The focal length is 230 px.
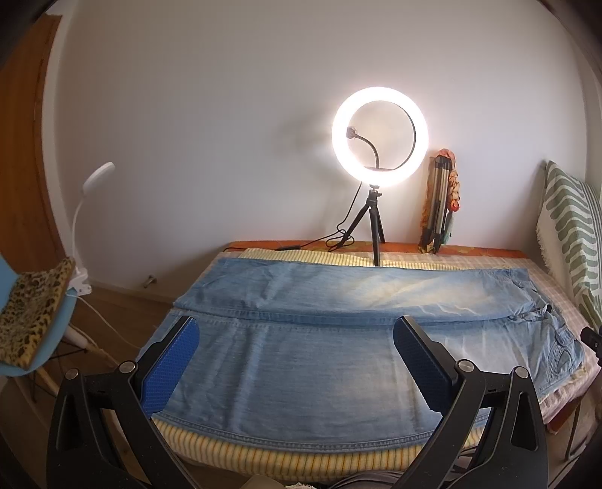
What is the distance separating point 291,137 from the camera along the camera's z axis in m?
0.600

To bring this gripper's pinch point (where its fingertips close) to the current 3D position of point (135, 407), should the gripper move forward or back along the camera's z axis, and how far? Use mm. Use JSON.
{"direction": "back", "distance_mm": 88}

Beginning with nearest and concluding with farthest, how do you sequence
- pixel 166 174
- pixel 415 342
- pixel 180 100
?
pixel 415 342 → pixel 180 100 → pixel 166 174

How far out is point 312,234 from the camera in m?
0.729

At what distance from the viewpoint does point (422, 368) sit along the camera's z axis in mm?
74

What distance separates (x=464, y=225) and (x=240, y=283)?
28.33 inches

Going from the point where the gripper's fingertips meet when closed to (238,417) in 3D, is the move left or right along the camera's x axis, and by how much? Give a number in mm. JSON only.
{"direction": "left", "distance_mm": 78}

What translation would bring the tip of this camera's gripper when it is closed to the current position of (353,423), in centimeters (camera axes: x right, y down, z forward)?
(7.2, 19.1, 9.8)

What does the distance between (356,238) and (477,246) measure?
47.3 cm

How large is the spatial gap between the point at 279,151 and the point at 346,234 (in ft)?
1.006

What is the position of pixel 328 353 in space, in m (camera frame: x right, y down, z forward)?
(0.049, 0.167, 0.340)

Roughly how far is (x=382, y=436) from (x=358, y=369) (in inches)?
4.59

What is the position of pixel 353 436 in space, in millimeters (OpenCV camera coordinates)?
(69, 234, 211)

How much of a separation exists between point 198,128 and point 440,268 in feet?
2.695

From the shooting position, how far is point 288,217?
0.714 metres

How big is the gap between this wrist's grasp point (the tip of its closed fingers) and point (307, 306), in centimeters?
31.9

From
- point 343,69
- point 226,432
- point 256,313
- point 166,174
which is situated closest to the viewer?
point 226,432

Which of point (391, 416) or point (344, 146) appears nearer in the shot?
point (391, 416)

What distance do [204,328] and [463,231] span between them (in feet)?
2.656

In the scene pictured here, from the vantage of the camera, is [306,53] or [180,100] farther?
[180,100]

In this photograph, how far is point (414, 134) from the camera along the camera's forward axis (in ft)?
1.557

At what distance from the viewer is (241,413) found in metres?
0.244

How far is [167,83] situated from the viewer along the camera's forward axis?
0.535 meters

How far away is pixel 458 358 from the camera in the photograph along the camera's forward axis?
289 mm

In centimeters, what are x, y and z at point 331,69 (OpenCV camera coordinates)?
(9.1, -48.6, 49.0)

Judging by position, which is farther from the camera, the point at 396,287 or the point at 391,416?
the point at 396,287

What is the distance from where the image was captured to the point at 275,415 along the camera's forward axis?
0.802 ft
